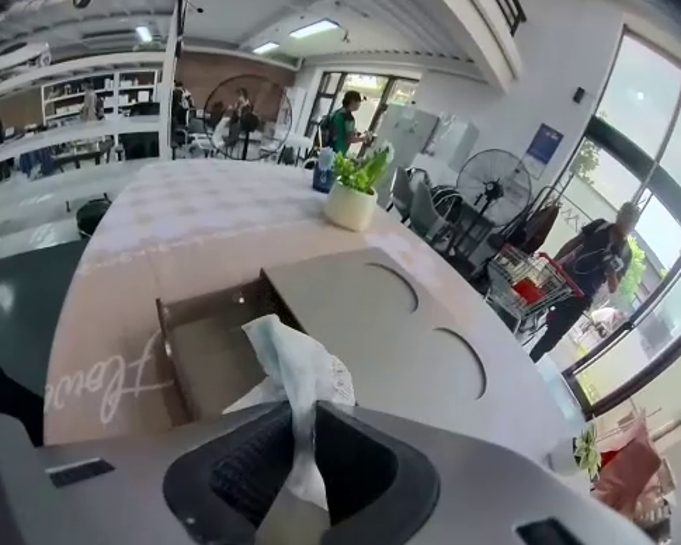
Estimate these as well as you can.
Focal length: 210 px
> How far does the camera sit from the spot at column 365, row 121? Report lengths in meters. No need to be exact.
approximately 4.25 meters
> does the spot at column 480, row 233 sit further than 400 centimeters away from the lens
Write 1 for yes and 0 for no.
0
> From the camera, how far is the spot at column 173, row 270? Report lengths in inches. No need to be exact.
approximately 8 inches
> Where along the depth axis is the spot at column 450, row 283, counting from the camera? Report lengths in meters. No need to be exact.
approximately 0.43 meters
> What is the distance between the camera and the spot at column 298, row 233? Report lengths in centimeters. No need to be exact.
approximately 36 centimeters
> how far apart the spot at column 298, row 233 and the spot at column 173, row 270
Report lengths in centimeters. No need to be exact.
approximately 21 centimeters
